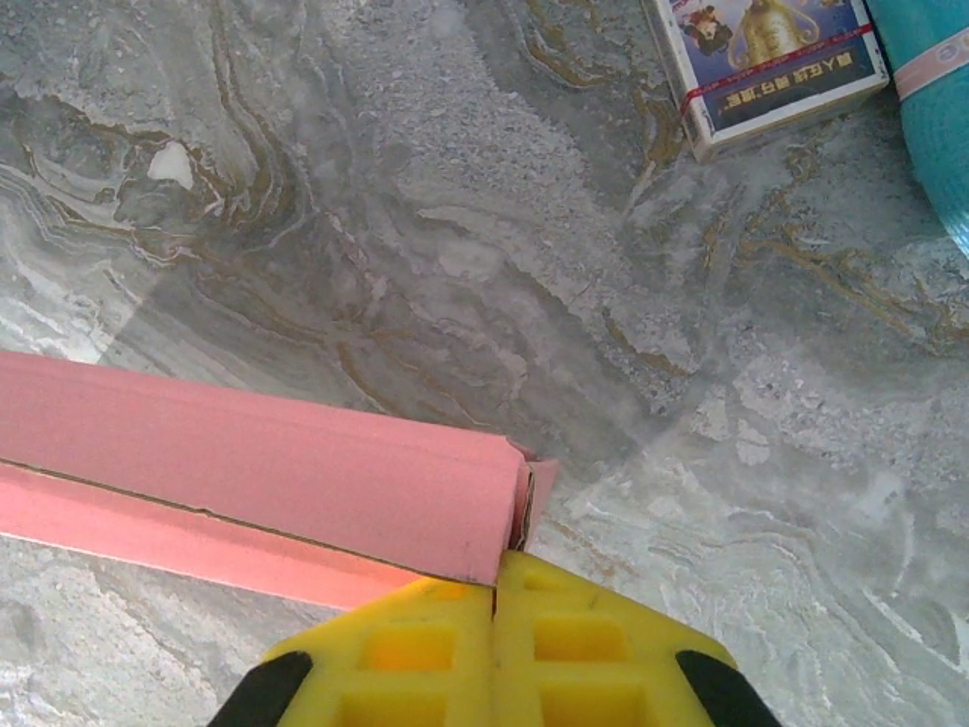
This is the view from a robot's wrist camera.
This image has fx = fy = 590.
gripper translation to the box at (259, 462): 1.6 inches left, 0.5 inches up, 0.6 inches forward
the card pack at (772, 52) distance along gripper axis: 5.9 inches
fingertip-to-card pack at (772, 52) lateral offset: 3.7 inches right
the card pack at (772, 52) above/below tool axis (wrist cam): 3.3 inches up
